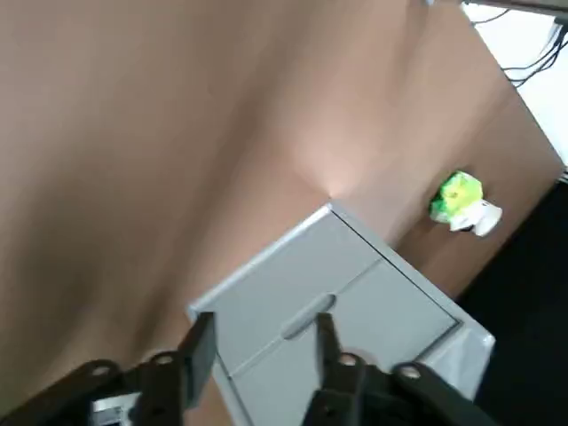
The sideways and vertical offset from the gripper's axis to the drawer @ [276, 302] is 13 millimeters left and 139 millimeters down.
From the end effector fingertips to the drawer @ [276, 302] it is 418 millimeters.
